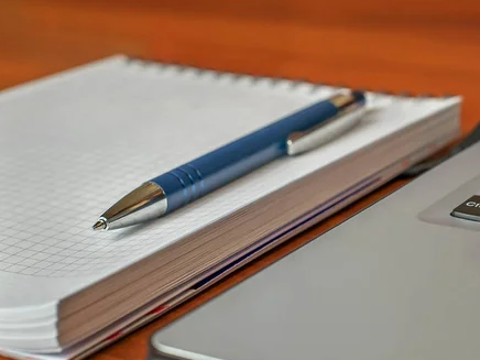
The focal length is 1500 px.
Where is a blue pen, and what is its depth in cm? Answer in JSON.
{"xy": [236, 160], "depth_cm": 48.6}
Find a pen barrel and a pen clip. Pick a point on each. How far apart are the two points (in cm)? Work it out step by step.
Pen barrel: at (237, 156), depth ≈ 48.8 cm
Pen clip: at (325, 130), depth ≈ 52.2 cm
Difference across the image ≈ 3.0 cm
Depth difference = 52.2 - 48.8 = 3.4 cm
Straight-line distance = sqrt(difference across the image^2 + depth difference^2) = sqrt(3.0^2 + 3.4^2) = 4.5 cm
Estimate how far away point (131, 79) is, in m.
0.623
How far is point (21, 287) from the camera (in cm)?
41.2
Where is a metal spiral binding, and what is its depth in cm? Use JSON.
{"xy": [264, 79], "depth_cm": 60.9}
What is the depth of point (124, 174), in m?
0.497
